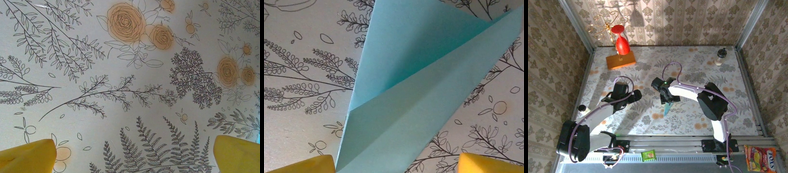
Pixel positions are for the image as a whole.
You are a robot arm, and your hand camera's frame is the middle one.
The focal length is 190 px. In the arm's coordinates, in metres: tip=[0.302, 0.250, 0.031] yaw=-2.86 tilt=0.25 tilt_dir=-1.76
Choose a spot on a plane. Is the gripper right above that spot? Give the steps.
Plane: at (423, 87)
Spot straight below the gripper: (394, 150)
Error right in the picture ≈ 0.016 m
Error up in the picture ≈ 0.036 m
Picture right, in the arm's axes = (cos(yaw), sin(yaw)) = (cos(-2.86), sin(-2.86)) = (-0.961, -0.278)
Picture up, in the arm's axes = (-sin(yaw), cos(yaw)) = (0.278, -0.961)
Move = error right × picture right + error up × picture up = 0.016 × (-0.961, -0.278) + 0.036 × (0.278, -0.961) = (-0.005, -0.039) m
Target = tip + move = (0.302, 0.250) + (-0.005, -0.039) = (0.297, 0.211) m
Length of the move = √((-0.005)² + (-0.039)²) = 0.039 m
Lined up (within 0.02 m)? 0.039 ≥ 0.02, so no
